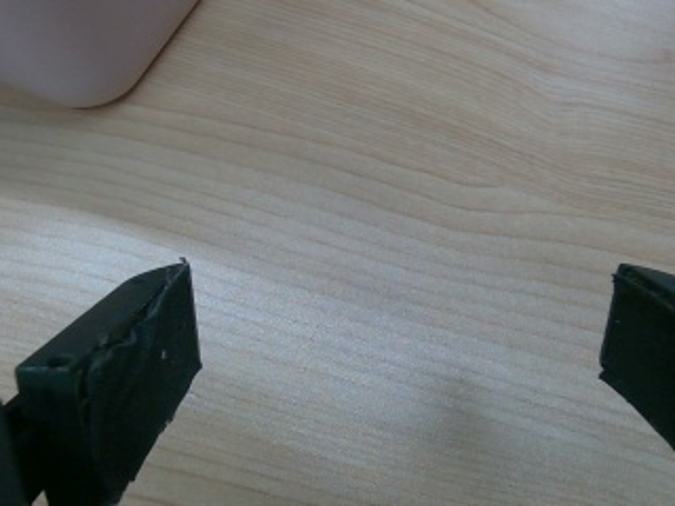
Q: Find the distance between point [450, 359] and the camera.
A: 13.7 centimetres.
Q: Can you tell me whether point [524, 70] or the box located at [49, 41] is closer to the camera?
A: The box located at [49, 41].
Q: point [555, 121] vs point [437, 258], which is further away
A: Point [555, 121].
Q: Now determine: point [437, 300] or point [486, 87], which is farther from the camera?
A: Point [486, 87].
